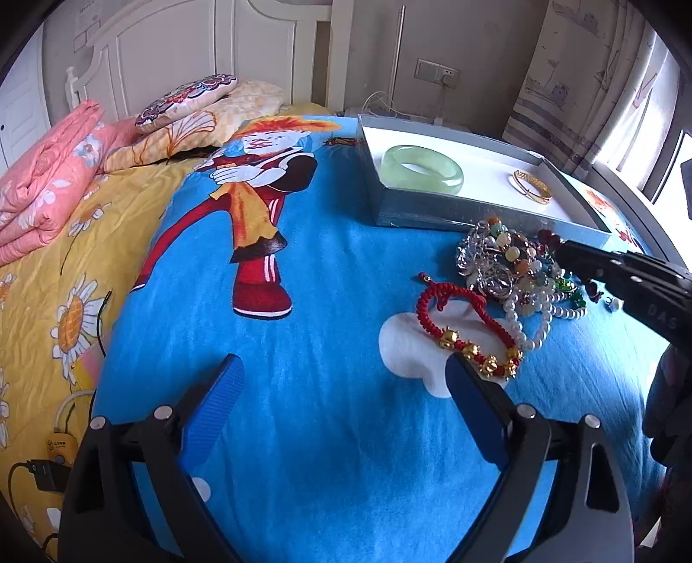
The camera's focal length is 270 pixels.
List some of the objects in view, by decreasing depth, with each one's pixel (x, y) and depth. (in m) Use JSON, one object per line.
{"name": "wall power socket", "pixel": [437, 73], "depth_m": 0.741}
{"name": "patterned pillow", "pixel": [213, 125], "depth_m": 0.545}
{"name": "patterned pillow", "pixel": [188, 98], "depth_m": 0.525}
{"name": "gold bracelet", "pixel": [545, 196], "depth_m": 0.257}
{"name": "green jade bangle", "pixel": [403, 166], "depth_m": 0.201}
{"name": "gray box", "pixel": [390, 207], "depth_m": 0.169}
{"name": "white pearl bracelet", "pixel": [558, 296], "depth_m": 0.147}
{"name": "white pearl bracelet", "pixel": [557, 312], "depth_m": 0.146}
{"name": "white pearl bracelet", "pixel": [515, 328], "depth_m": 0.132}
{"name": "red braided bracelet", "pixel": [448, 339], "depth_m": 0.130}

